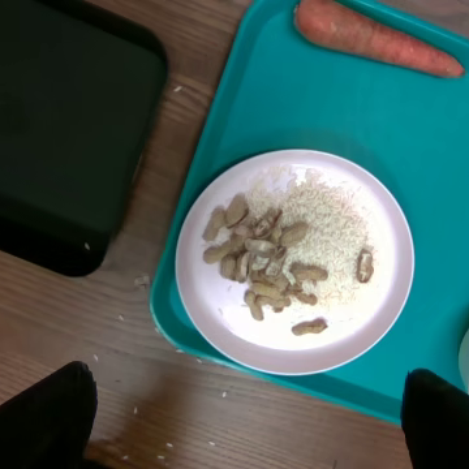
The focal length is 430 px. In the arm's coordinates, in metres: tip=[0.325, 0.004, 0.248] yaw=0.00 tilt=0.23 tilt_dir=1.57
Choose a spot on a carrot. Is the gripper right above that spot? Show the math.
Carrot: pixel (331, 25)
Going straight down, the gripper lands at: (249, 207)
Error right in the picture ≈ 0.053 m
Error up in the picture ≈ 0.128 m
Picture right, in the arm's axes = (cos(yaw), sin(yaw)) = (cos(0.00), sin(0.00)) = (1.000, 0.000)
Picture up, in the arm's axes = (-sin(yaw), cos(yaw)) = (0.000, 1.000)
Move = error right * picture right + error up * picture up = 0.053 * (1.000, 0.000) + 0.128 * (0.000, 1.000) = (0.053, 0.128) m
Goal = tip + move = (0.325, 0.004) + (0.053, 0.128) = (0.378, 0.132) m
Length of the move = sqrt(0.053^2 + 0.128^2) = 0.139 m
Lined up (within 0.02 m)? 0.139 >= 0.02, so no
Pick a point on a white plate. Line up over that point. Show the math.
White plate: pixel (258, 344)
Going straight down, the gripper lands at: (249, 207)
Error right in the picture ≈ 0.009 m
Error up in the picture ≈ -0.120 m
Picture right, in the arm's axes = (cos(yaw), sin(yaw)) = (cos(0.00), sin(0.00)) = (1.000, 0.000)
Picture up, in the arm's axes = (-sin(yaw), cos(yaw)) = (0.000, 1.000)
Move = error right * picture right + error up * picture up = 0.009 * (1.000, 0.000) + (-0.120) * (0.000, 1.000) = (0.009, -0.120) m
Goal = tip + move = (0.325, 0.004) + (0.009, -0.120) = (0.334, -0.116) m
Length of the move = sqrt(0.009^2 + (-0.120)^2) = 0.120 m
Lined up to begin with (within 0.02 m)? 0.120 >= 0.02, so no
